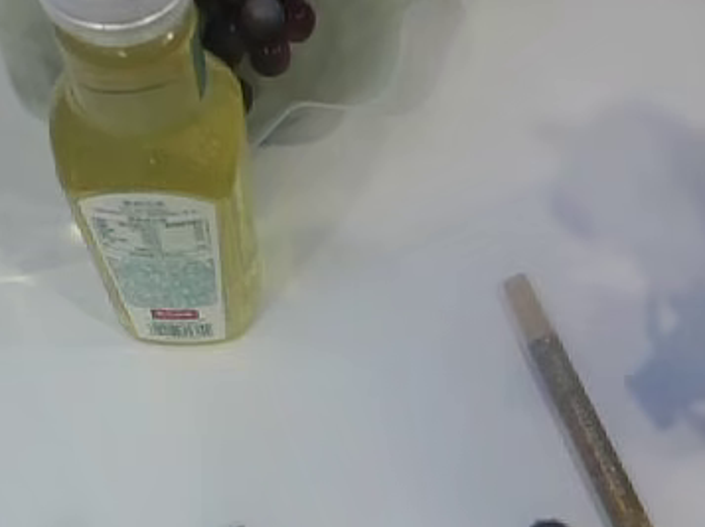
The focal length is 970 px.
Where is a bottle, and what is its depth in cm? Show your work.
Pixel: (149, 139)
Opposite edges: (50, 129), (242, 108)
Span in the image = √((242 − 50)² + (129 − 108)²) = 193 px
Real span ≈ 6.0 cm
Distance from the camera = focal length × real span / span in the image = 970 × 6.0 / 193 = 30.2 cm
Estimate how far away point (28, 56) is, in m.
0.418
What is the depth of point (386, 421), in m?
0.415
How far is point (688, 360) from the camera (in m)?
0.436
